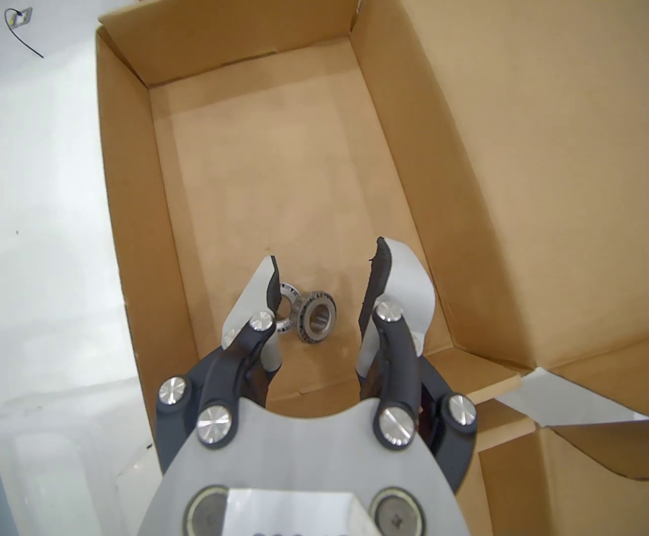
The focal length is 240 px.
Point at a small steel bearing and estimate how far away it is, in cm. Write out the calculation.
Pixel: (314, 309)
Edge pixels: (307, 294), (322, 340)
Apparent size = √((322 - 307)² + (340 - 294)²) = 48 px
Physical size ≈ 3.5 cm
Depth = focal length × physical size / apparent size = 240 × 3.5 / 48 = 17.5 cm
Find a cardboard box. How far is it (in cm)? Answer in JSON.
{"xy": [478, 134], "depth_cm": 13.9}
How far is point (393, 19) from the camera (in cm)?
16.3
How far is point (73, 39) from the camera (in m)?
0.233
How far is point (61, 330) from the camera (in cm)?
19.5
